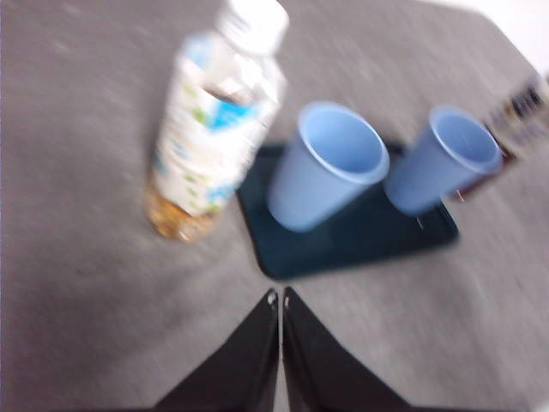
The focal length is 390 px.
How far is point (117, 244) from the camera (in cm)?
32.5
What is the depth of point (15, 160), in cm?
33.1
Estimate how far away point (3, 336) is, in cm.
26.2
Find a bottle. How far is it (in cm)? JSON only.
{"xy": [227, 85], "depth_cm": 21.7}
